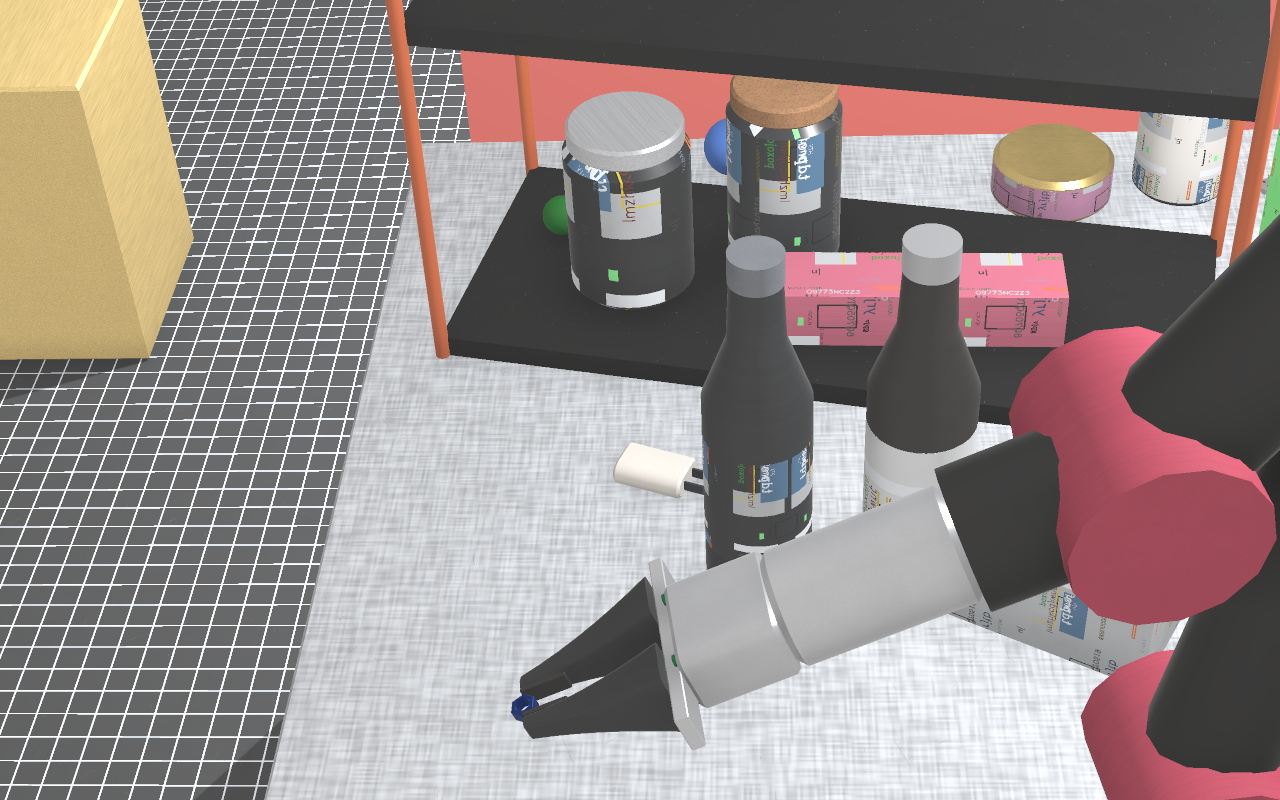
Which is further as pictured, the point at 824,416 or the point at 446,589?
the point at 824,416

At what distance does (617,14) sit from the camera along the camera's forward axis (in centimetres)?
114.1

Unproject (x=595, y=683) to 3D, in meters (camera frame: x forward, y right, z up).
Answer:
(0.766, -0.017, -0.111)

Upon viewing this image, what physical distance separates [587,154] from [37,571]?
1139 millimetres

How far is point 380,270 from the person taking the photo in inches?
99.55

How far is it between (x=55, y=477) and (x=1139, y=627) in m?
1.53

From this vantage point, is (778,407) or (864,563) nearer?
(864,563)

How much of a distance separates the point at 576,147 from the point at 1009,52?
0.29 metres

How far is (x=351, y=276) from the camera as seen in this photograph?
2.52 meters

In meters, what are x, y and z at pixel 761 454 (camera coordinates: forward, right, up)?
(1.027, 0.064, -0.029)

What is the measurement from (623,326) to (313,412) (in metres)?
1.09

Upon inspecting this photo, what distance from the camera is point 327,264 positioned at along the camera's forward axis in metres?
2.54

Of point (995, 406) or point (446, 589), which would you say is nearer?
point (446, 589)

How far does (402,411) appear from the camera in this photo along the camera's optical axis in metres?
1.26

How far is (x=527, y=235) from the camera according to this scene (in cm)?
138.0

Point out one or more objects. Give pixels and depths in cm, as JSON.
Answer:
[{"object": "nut", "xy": [522, 703], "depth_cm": 78.7}, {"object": "plug", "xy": [657, 471], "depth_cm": 118.1}]

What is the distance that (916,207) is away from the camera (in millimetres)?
1385

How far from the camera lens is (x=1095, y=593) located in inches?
28.38
